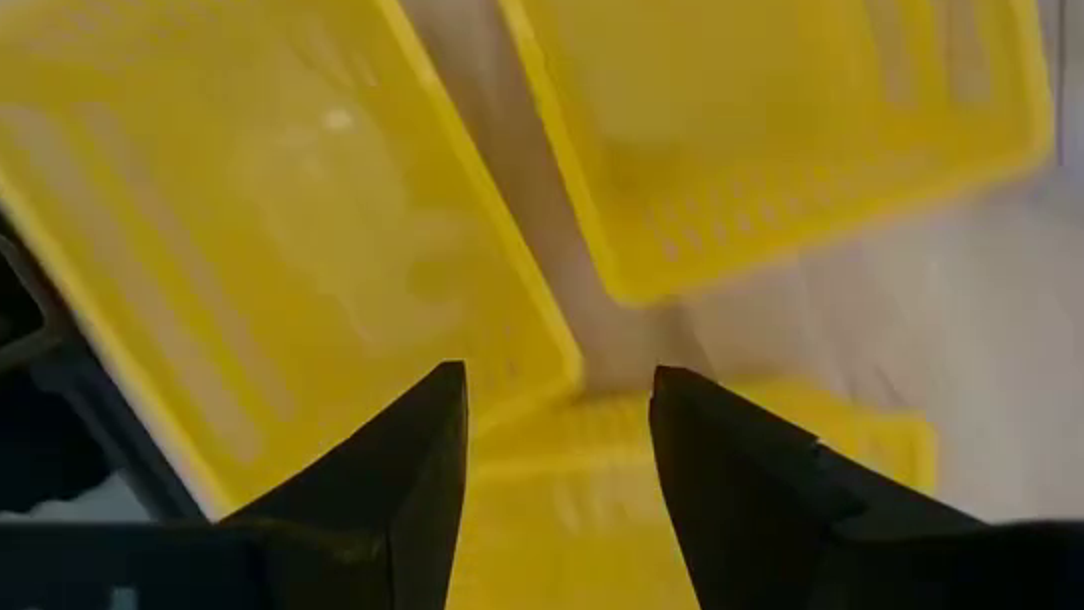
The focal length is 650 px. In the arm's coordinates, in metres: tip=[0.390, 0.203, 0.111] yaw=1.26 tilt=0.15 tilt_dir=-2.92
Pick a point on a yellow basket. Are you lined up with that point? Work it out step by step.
Yellow basket: pixel (783, 57)
Going straight down, the gripper lands at: (562, 252)
Error right in the image ≈ 0.069 m
Error up in the image ≈ 0.064 m
Image right, in the arm's axes = (cos(yaw), sin(yaw)) = (cos(1.26), sin(1.26)) = (0.306, 0.952)
Image up, in the arm's axes = (-sin(yaw), cos(yaw)) = (-0.952, 0.306)
Move = error right × image right + error up × image up = 0.069 × (0.306, 0.952) + 0.064 × (-0.952, 0.306) = (-0.040, 0.085) m
New position = tip + move = (0.390, 0.203) + (-0.040, 0.085) = (0.350, 0.288) m
Length of the move = √((-0.040)² + 0.085²) = 0.094 m
Lined up (within 0.02 m)? 0.094 ≥ 0.02, so no
